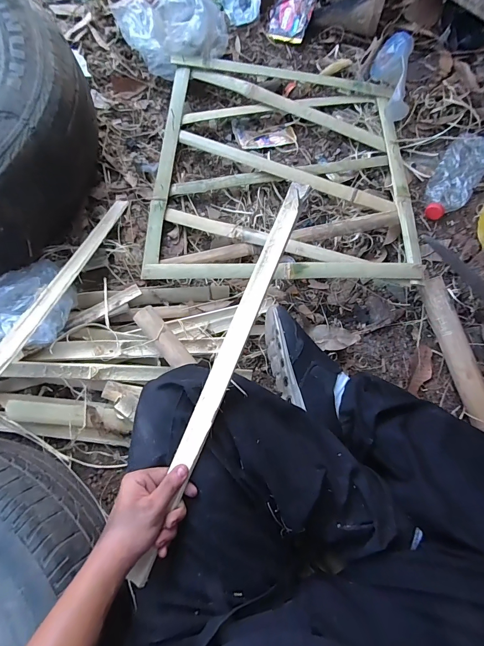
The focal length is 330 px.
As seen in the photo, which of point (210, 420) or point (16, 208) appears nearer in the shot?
point (210, 420)

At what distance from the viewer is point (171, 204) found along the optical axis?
26.15 inches

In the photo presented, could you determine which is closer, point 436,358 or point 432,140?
point 436,358

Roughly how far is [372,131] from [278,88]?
239 millimetres

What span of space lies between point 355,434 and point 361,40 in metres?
0.939

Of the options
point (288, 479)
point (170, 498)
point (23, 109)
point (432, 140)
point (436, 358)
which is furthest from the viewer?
point (432, 140)

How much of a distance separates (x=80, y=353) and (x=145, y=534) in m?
0.325

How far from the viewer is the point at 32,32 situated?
1.684 ft

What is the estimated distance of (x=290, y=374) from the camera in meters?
0.522

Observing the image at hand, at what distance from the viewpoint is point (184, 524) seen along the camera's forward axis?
1.238 ft

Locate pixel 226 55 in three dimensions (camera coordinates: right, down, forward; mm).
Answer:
(-37, -644, 791)

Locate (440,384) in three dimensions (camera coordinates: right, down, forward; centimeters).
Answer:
(36.2, 11.2, 60.0)

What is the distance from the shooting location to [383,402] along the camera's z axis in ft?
1.612

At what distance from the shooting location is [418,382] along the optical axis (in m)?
0.596

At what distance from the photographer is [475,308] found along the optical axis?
0.592m

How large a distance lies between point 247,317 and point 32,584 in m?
0.361

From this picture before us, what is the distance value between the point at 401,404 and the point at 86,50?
978 mm

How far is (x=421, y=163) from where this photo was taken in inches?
27.74

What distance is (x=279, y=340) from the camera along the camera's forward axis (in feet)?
1.726

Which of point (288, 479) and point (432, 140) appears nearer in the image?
point (288, 479)

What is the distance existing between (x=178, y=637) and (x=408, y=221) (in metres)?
0.710

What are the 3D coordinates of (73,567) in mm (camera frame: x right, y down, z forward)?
(-187, 270, 364)

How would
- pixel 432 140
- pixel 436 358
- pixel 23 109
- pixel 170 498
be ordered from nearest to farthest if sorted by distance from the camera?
pixel 170 498
pixel 23 109
pixel 436 358
pixel 432 140
